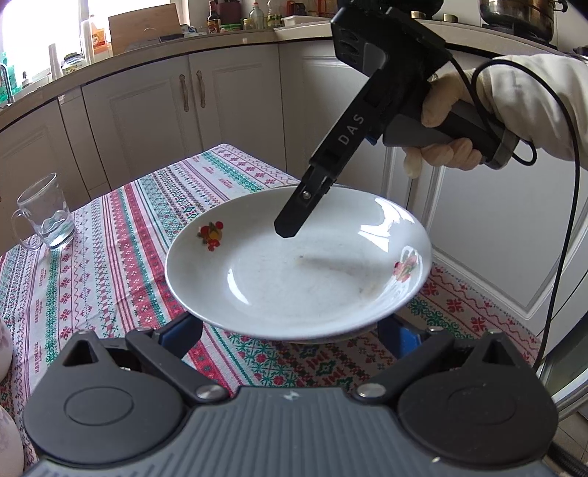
| the spot at 78,269 distance from viewpoint (centimetres) | 26.9 |
| the spot at 69,175 distance from viewpoint (centimetres) | 67.5 |
| the spot at 344,368 distance from viewpoint (centimetres) | 17.6 |
| the spot at 425,407 distance from viewpoint (centimetres) | 5.0 |
| the spot at 133,260 distance from viewpoint (centimetres) | 27.5 |
| the spot at 420,211 distance from viewpoint (centimetres) | 76.3 |
